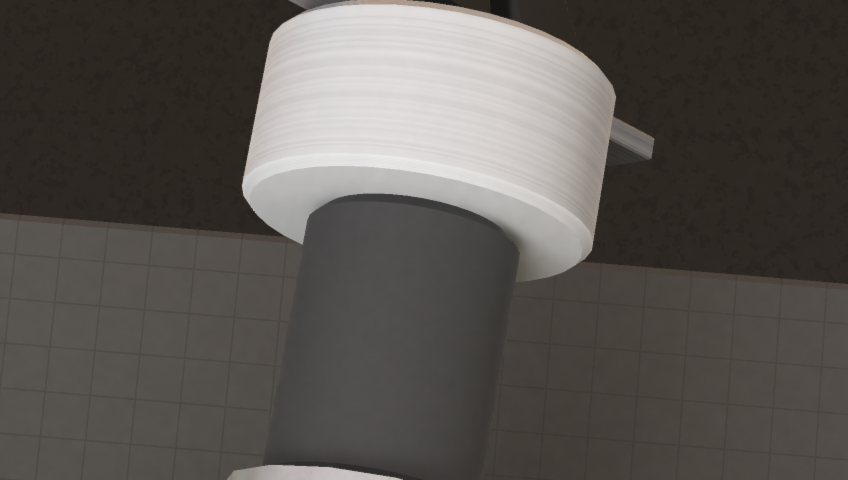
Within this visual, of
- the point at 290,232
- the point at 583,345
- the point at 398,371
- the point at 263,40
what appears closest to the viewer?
the point at 398,371

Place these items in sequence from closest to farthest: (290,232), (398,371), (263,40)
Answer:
(398,371)
(290,232)
(263,40)

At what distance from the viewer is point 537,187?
0.705 metres

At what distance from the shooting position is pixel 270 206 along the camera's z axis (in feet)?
2.420

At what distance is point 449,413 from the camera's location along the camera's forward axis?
0.701 meters

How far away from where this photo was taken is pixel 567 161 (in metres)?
0.713

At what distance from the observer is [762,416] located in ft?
2.799

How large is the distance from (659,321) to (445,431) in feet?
0.555

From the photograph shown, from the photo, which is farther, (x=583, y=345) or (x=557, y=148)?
(x=583, y=345)

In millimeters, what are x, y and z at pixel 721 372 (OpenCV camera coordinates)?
(78, 35, 855)

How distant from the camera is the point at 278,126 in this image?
71.6 centimetres

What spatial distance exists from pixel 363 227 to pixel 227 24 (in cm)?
99.8

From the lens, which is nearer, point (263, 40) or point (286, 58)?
point (286, 58)

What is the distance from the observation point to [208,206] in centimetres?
168.3

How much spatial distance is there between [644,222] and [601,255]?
0.028 meters

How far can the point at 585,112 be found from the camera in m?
0.720

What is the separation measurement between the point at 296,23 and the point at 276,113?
0.021 meters

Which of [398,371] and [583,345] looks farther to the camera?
[583,345]

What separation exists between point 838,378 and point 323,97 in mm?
208

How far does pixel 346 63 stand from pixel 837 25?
40.01 inches

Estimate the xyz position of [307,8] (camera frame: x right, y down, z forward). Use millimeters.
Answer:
(-26, -52, 726)

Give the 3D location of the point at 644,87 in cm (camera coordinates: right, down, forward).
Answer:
(11.5, -7.9, 169.1)

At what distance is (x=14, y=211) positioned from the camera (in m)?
1.683
